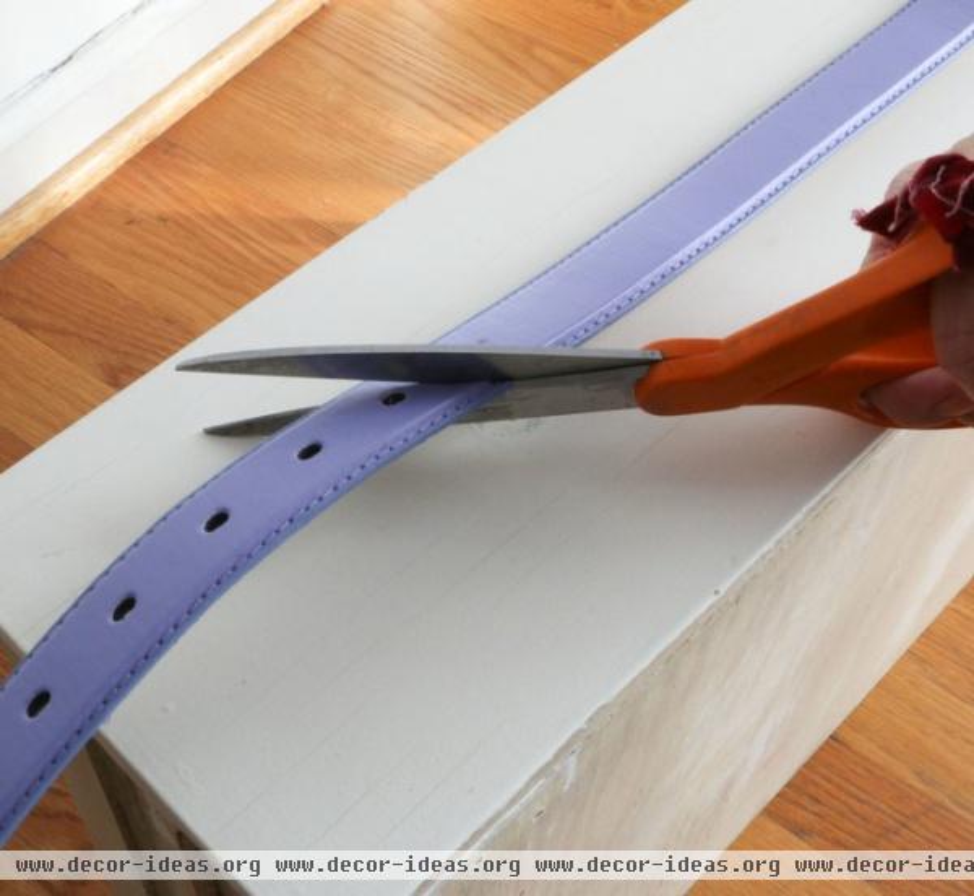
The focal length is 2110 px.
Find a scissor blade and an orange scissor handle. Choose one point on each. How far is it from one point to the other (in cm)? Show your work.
Scissor blade: pixel (421, 362), depth: about 45.2 cm
Orange scissor handle: pixel (814, 344), depth: about 44.8 cm
Gap in the image plane: about 8.4 cm
Depth gap = 45.2 - 44.8 = 0.4 cm
Straight-line distance = sqrt(gap in the image plane^2 + depth gap^2) = sqrt(8.4^2 + 0.4^2) = 8.4 cm
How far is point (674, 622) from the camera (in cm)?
45.5
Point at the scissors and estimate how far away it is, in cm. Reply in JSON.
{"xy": [671, 370], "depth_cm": 46.3}
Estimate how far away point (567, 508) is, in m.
0.471
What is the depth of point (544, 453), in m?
0.478
